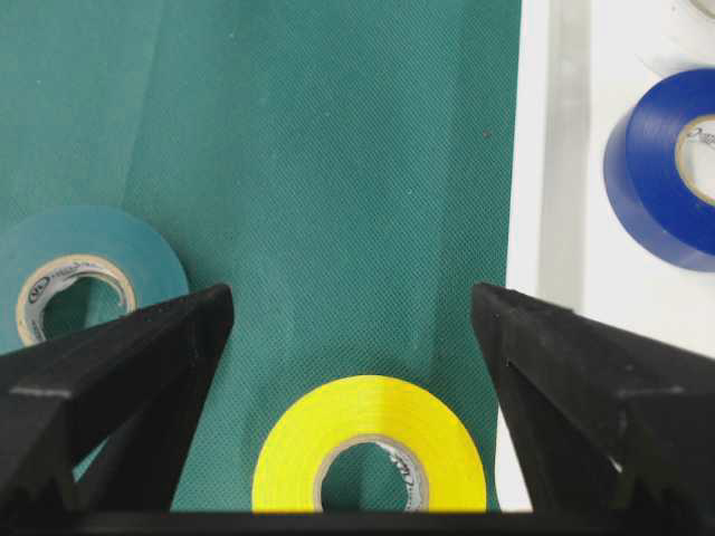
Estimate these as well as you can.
Input: does pixel (x=142, y=170) exceed 11 centimeters in distance from the camera
Reply YES or NO.
Output: YES
Input: Guess how far the yellow roll at (x=369, y=408) is from the lens. I need it in cm.
Output: 23.1 centimeters
Input: Length of the straight line joining the yellow roll at (x=369, y=408) and pixel (x=524, y=367) (cm)?
Output: 11.4 centimeters
